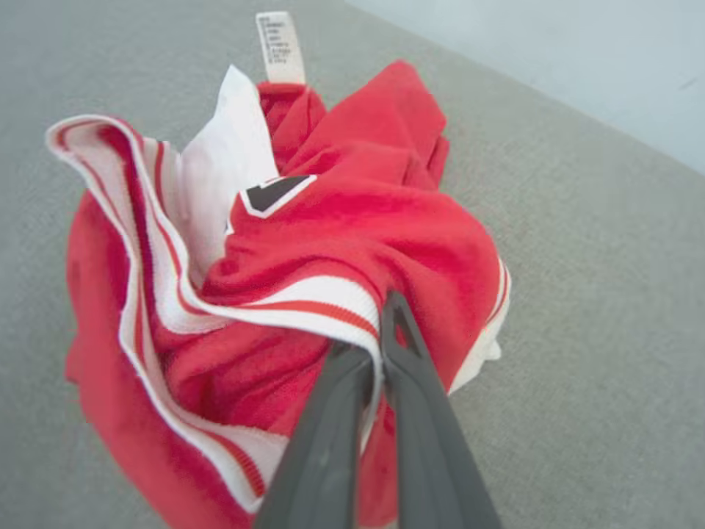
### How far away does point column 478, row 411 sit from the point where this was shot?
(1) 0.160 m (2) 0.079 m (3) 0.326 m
(1)

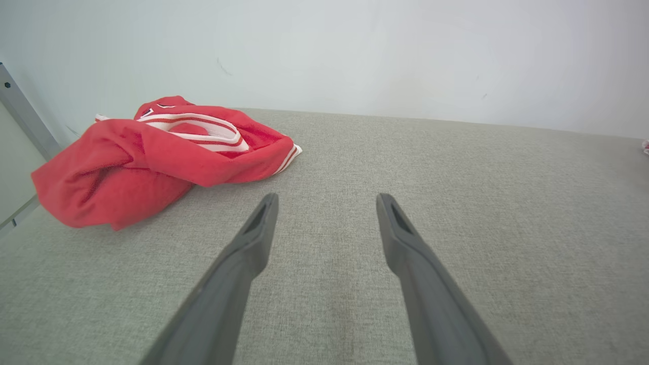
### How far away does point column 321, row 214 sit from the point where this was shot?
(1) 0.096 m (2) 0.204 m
(2)

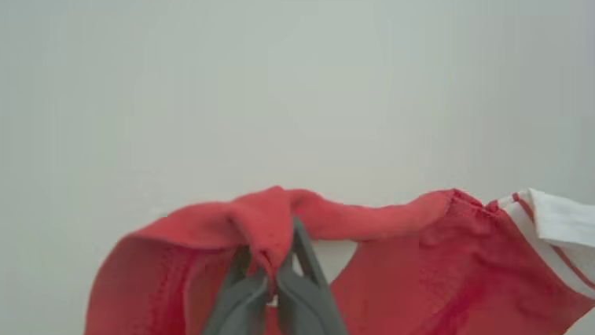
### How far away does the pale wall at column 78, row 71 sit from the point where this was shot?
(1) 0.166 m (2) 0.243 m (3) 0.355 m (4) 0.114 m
(2)

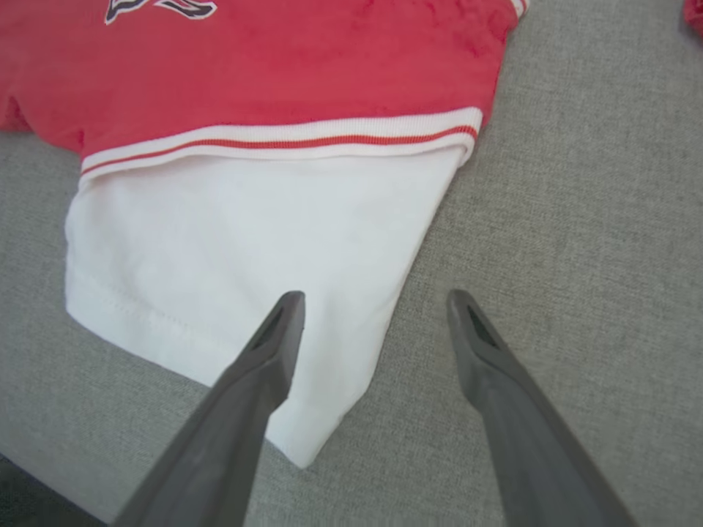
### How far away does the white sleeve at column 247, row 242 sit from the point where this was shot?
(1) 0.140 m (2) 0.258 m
(1)

